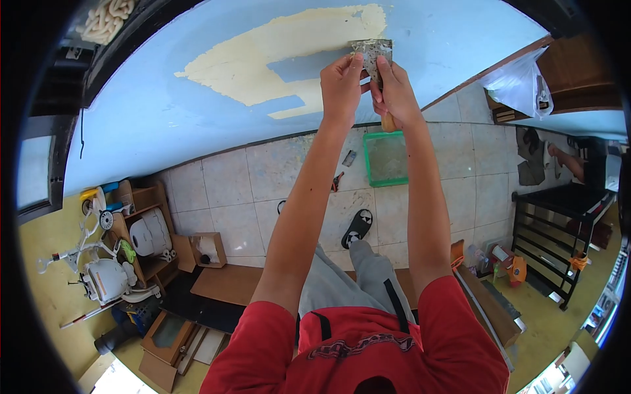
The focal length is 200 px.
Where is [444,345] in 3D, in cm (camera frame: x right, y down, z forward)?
(15.3, 19.3, 17.7)

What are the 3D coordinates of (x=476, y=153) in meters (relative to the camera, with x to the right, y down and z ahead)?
(1.116, -0.334, 1.183)

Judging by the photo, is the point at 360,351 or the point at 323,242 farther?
the point at 323,242

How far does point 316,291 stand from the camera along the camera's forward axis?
0.599 meters

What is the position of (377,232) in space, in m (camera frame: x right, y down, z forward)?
(0.345, 0.234, 1.338)

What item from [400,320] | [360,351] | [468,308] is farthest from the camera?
[400,320]

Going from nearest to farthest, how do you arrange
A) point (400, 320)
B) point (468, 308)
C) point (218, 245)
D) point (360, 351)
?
1. point (468, 308)
2. point (360, 351)
3. point (400, 320)
4. point (218, 245)

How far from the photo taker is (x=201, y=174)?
1355 mm

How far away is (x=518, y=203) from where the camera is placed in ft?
3.975

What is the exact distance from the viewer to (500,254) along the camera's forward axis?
1.104m

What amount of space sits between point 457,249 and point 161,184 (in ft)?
8.414

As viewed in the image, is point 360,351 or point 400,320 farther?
point 400,320

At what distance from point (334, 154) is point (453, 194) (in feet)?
4.278

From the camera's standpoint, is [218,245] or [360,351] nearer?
[360,351]

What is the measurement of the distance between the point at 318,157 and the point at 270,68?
0.222m

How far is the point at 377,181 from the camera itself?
3.885 feet

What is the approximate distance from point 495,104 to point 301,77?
1.573m

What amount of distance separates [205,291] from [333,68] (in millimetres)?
1514

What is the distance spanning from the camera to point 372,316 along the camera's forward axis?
454 millimetres

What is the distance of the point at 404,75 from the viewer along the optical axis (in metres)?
0.266

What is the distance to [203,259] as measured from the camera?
4.774ft

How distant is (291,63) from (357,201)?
105.8 centimetres

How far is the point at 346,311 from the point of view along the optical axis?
47.4 centimetres
